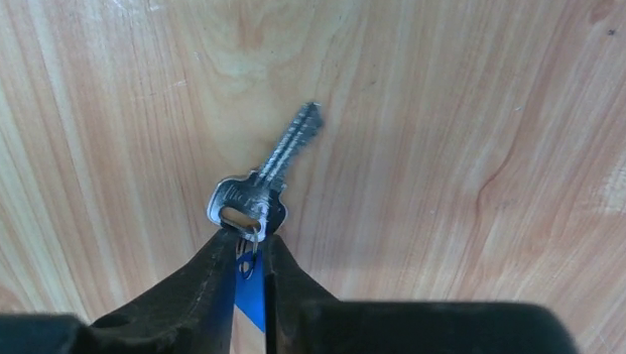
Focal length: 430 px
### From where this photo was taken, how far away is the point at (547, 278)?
0.176 m.

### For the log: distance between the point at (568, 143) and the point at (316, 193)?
0.079 m.

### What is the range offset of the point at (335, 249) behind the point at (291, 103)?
0.033 m.

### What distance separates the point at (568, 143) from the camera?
0.142 m.

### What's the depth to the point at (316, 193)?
0.142 m.

